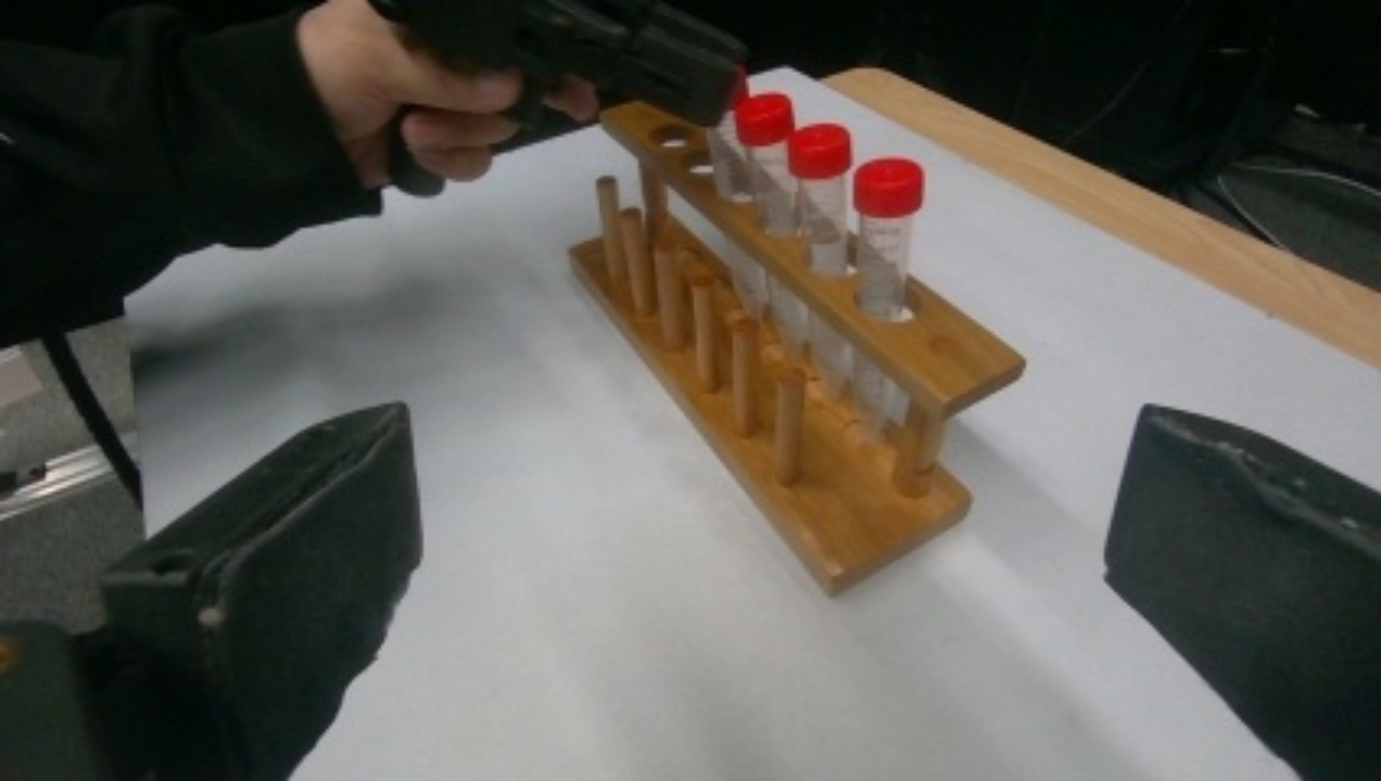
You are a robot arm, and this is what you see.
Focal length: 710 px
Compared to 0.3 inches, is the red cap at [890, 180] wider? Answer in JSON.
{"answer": true}
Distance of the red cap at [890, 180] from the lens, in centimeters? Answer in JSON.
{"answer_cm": 20.9}
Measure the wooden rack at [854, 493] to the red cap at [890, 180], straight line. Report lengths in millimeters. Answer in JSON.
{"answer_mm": 120}
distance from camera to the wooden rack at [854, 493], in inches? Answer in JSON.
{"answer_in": 10.8}
